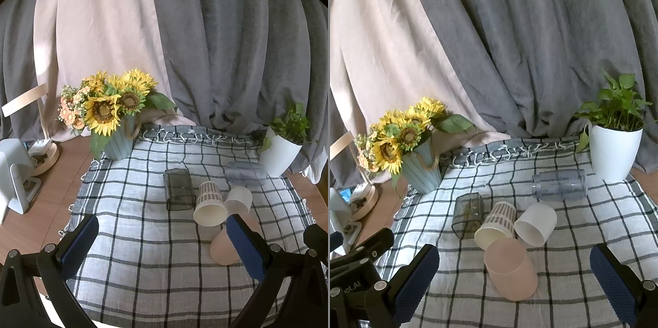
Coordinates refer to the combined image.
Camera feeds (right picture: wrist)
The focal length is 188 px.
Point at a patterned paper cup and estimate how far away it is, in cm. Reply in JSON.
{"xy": [496, 228], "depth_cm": 31.3}
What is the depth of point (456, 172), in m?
0.597
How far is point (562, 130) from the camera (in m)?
0.543
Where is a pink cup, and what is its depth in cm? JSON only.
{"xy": [511, 270], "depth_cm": 21.9}
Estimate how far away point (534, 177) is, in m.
0.440
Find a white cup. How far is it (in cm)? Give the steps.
Location: (536, 225)
Edge pixels: (523, 212), (549, 235)
Apparent size = √((549 - 523)² + (235 - 212)²) = 35 px
Real size ≈ 6.3 cm
Distance = focal length × real size / apparent size = 188 × 6.3 / 35 = 33.8 cm
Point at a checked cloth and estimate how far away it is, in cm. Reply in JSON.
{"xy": [572, 288], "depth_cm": 27.4}
